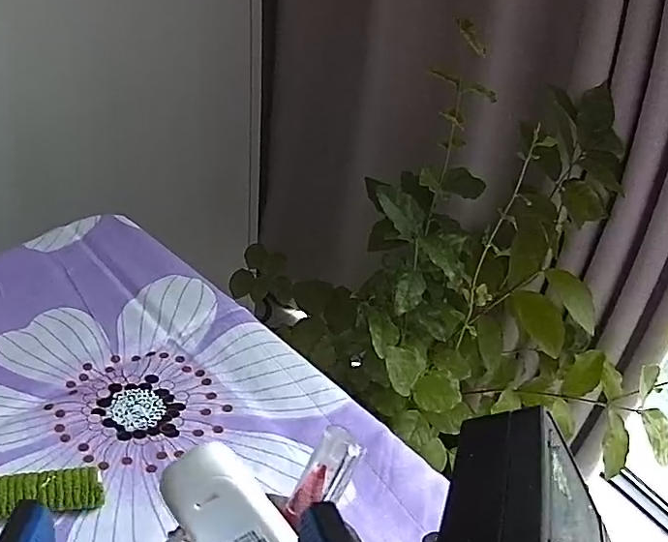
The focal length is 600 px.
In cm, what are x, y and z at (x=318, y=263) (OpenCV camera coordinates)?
(-2.7, -1.2, 101.9)

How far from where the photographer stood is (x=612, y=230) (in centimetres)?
65.2

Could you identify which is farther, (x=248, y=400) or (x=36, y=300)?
(x=36, y=300)

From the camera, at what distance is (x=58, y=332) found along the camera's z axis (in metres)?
0.38

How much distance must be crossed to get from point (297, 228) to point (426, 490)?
0.74 meters

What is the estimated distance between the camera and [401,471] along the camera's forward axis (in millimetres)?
325

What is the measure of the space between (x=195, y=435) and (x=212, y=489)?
182 millimetres

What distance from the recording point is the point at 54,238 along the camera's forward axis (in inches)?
18.32

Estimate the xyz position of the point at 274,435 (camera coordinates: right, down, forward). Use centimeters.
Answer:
(-3.3, 9.5, 33.5)

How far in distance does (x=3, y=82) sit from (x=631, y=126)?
69.4 centimetres

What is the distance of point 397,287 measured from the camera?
1.836 ft

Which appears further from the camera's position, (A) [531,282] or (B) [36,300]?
(A) [531,282]

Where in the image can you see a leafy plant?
(472,315)

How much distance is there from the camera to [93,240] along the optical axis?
46.8cm

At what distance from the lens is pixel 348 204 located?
92.4 centimetres

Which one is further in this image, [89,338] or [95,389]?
[89,338]

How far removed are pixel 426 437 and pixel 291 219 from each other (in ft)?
1.68

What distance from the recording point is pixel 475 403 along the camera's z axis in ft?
2.23

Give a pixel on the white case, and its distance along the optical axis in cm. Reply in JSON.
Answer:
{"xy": [240, 537], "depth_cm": 15.5}
